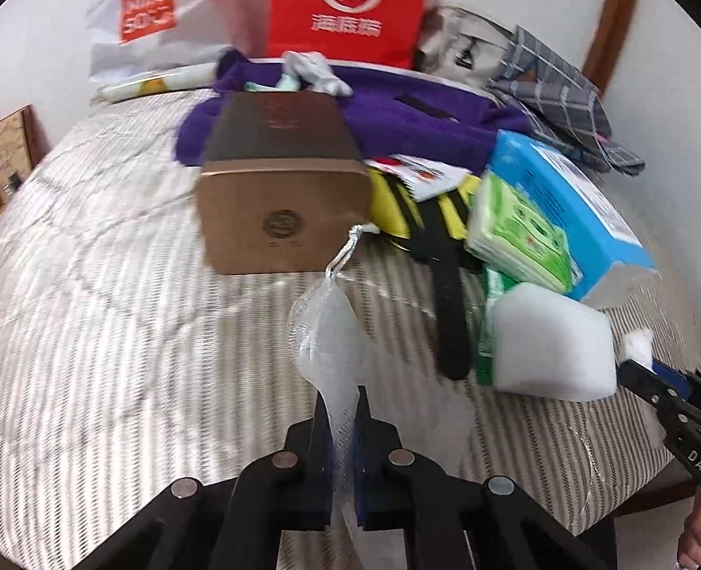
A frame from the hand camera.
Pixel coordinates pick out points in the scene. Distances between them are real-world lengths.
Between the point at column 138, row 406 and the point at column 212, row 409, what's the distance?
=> ~3.7cm
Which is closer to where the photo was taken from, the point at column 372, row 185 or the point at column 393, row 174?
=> the point at column 372, row 185
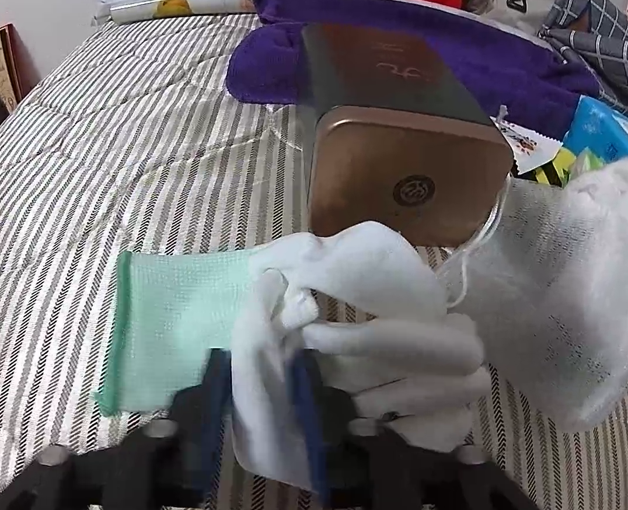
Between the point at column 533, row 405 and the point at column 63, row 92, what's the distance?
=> ~40.2cm
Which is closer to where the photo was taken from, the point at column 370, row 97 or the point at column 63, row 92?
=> the point at column 370, row 97
